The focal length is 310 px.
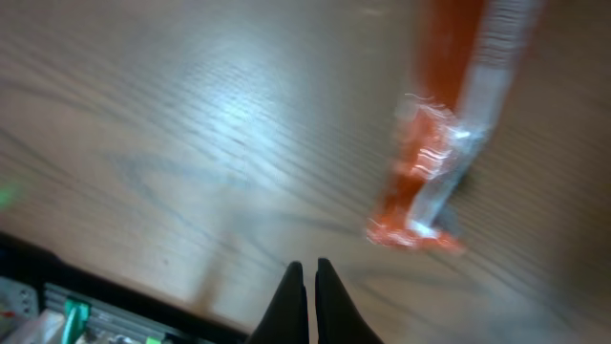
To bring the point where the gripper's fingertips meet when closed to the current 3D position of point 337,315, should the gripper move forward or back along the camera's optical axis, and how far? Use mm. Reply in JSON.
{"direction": "back", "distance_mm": 34}

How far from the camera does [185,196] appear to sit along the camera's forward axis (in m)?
0.235

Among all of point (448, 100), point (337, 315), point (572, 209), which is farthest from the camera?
point (572, 209)

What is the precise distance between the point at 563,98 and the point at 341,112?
11.5 cm

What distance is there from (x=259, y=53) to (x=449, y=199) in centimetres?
15.0

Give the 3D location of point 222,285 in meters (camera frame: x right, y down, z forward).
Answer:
(-0.076, 0.109, 0.294)

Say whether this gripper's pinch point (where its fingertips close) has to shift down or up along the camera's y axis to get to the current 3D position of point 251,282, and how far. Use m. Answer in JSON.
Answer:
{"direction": "down", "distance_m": 0.068}

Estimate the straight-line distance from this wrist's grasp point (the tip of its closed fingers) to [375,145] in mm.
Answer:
115

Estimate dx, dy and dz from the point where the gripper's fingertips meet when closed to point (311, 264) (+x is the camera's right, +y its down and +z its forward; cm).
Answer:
(0.8, 4.3, 16.5)

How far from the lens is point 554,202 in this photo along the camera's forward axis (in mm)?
194

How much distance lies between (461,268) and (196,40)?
0.800ft

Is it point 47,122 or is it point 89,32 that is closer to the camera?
point 89,32

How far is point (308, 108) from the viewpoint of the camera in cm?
18.1

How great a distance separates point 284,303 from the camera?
6.7 cm

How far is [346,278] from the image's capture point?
0.865 feet

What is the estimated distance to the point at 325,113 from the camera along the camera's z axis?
18.1 cm

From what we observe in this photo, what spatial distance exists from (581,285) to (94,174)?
379mm

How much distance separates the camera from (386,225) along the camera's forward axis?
22.3cm

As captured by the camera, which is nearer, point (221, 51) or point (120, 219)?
point (221, 51)

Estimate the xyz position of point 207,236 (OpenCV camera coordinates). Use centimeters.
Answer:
(-7.9, 5.5, 25.7)

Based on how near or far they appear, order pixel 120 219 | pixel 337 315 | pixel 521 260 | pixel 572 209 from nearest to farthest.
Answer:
pixel 337 315, pixel 572 209, pixel 521 260, pixel 120 219

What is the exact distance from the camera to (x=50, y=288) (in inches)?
12.04

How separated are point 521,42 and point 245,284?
10.62 inches

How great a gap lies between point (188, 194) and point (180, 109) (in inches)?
2.75

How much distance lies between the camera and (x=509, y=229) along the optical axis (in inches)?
8.31

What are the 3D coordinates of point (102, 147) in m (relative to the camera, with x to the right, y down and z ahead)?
(-0.142, -0.016, 0.219)

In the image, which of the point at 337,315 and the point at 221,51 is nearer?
the point at 337,315
